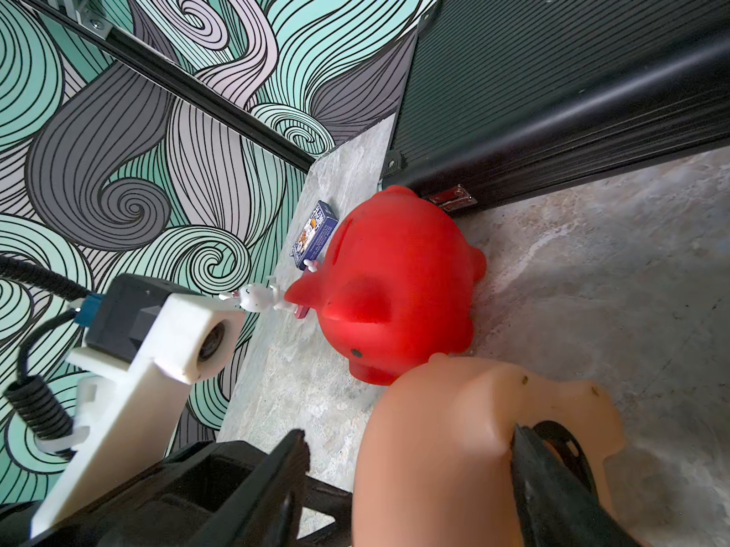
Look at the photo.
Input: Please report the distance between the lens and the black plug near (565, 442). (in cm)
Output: About 9.1 cm
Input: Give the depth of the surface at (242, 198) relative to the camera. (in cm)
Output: About 66.5 cm
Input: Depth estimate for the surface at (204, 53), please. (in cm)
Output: About 53.3 cm
